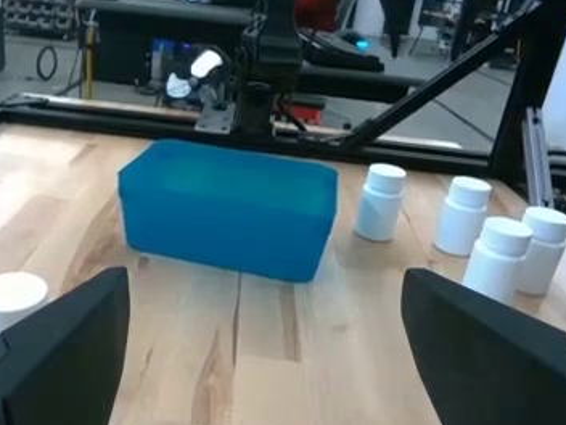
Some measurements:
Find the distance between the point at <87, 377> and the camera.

about 78 mm

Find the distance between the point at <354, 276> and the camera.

about 499 mm

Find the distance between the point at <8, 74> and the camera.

about 3425 mm

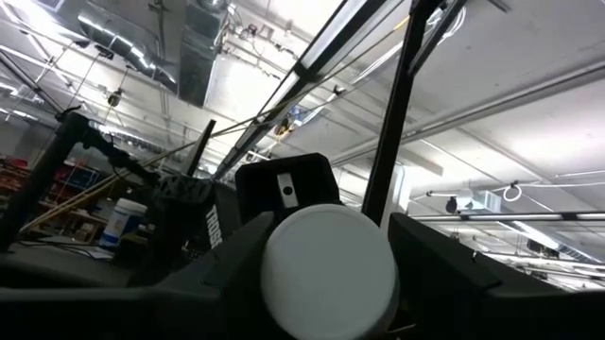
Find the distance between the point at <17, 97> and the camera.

about 4049 mm

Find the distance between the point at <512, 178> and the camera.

about 3411 mm

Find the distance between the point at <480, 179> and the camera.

about 3672 mm

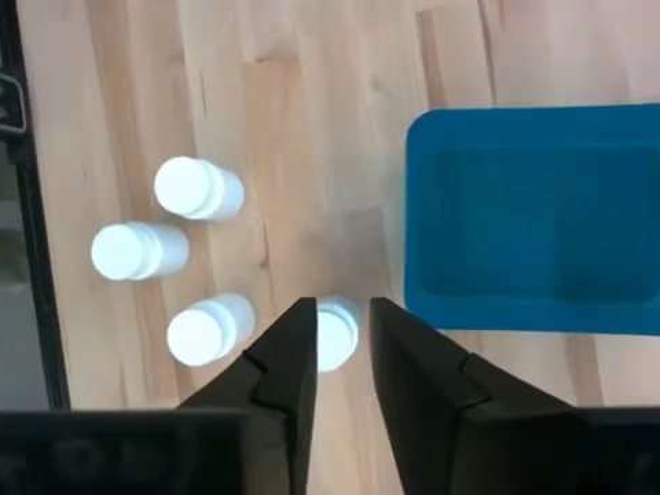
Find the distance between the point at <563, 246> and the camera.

about 314 mm

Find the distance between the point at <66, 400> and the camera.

about 360 mm

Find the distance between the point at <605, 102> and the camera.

about 308 mm

